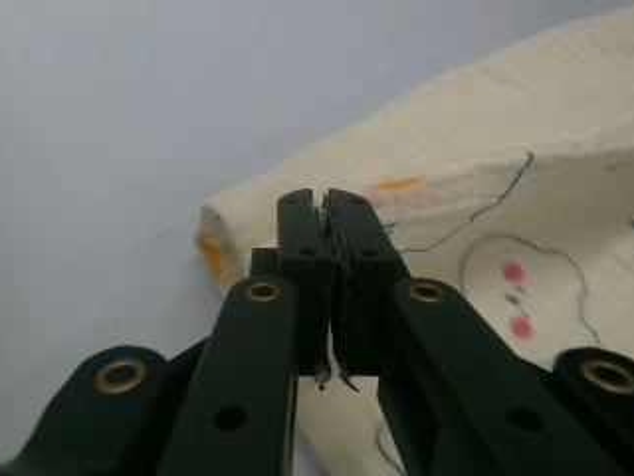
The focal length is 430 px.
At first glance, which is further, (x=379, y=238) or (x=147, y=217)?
(x=147, y=217)

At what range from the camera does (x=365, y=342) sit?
87 millimetres

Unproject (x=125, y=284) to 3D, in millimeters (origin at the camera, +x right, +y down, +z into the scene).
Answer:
(-71, 17, 155)

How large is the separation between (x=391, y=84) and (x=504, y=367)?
197mm

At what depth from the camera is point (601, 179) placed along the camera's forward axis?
20.1cm

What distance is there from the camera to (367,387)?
0.463 ft

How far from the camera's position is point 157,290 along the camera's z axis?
0.155 m

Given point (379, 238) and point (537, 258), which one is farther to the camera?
point (537, 258)

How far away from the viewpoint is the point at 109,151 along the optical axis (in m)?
0.189

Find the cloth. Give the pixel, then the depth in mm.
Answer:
(486, 167), 157 mm

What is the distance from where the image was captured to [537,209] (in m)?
0.189

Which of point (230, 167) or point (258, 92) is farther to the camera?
point (258, 92)

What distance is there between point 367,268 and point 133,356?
0.146ft

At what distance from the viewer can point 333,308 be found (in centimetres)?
9.2

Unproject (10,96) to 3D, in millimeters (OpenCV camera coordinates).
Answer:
(-151, -70, 202)

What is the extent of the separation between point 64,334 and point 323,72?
17.7 centimetres

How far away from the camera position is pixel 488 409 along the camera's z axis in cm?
5.5

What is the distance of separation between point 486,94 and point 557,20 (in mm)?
121
